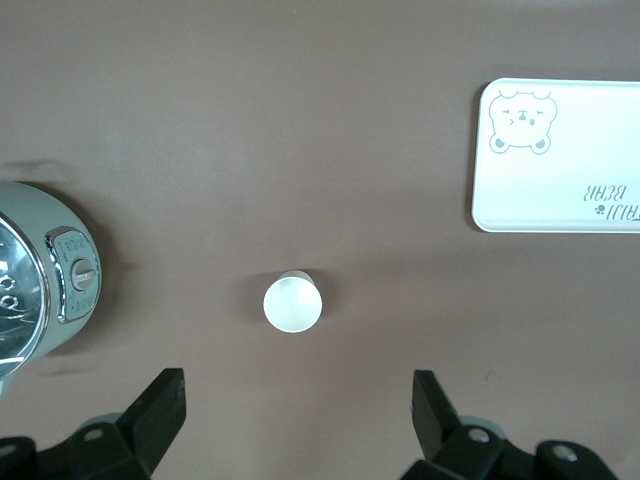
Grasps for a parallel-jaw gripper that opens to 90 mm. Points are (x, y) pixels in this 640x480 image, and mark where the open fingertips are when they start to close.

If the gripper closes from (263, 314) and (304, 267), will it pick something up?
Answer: Yes

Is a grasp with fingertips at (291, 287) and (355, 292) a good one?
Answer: No

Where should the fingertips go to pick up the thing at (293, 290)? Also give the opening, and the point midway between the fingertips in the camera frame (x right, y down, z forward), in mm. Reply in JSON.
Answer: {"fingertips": [[260, 295], [326, 300]], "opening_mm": 90, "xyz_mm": [-40, 74, 534]}

